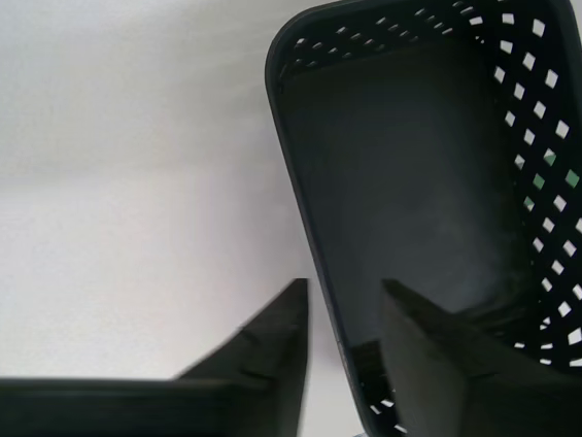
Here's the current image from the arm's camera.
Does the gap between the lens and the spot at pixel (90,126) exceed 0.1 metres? Yes
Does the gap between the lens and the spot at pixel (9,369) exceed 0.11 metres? Yes
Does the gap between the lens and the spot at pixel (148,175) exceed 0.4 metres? No
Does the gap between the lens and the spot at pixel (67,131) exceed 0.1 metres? Yes
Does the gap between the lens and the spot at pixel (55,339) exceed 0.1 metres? Yes
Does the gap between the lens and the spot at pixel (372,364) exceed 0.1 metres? Yes
